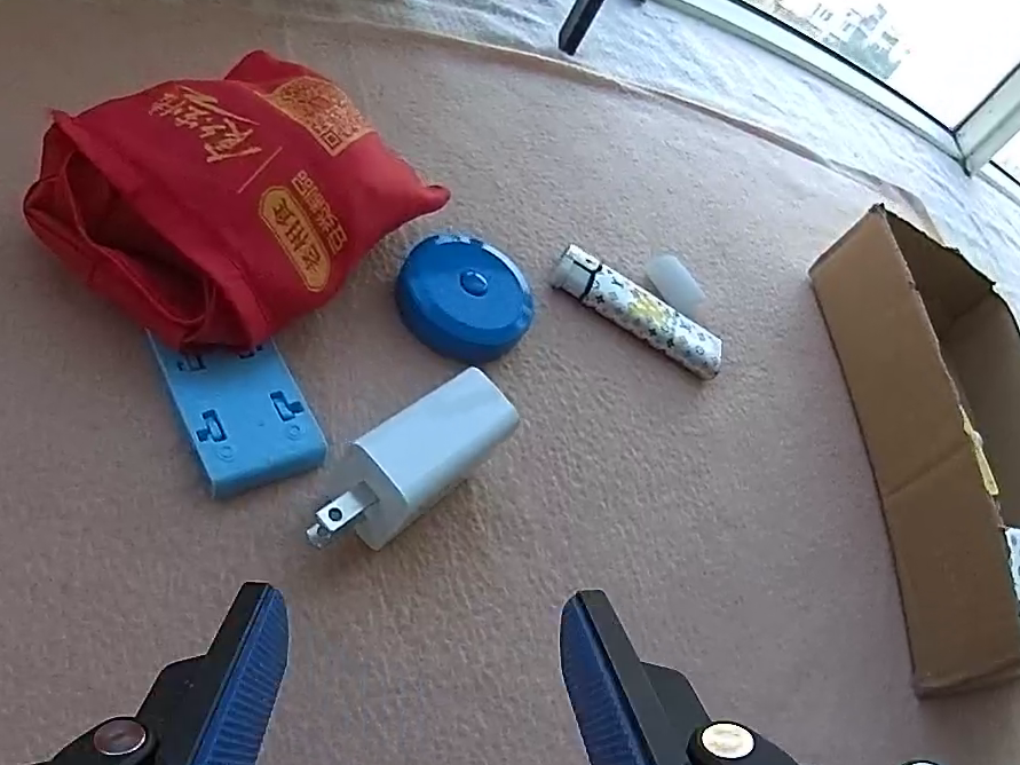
Question: The white charger seen at (397, 468) width?
Answer: 0.024 m wide.

Question: Can you tell how far the red bag is from the camera?
Answer: 0.189 m, roughly.

Question: How long is the white charger seen at (397, 468) at its longest point?
Answer: I make the white charger seen at (397, 468) about 0.067 m.

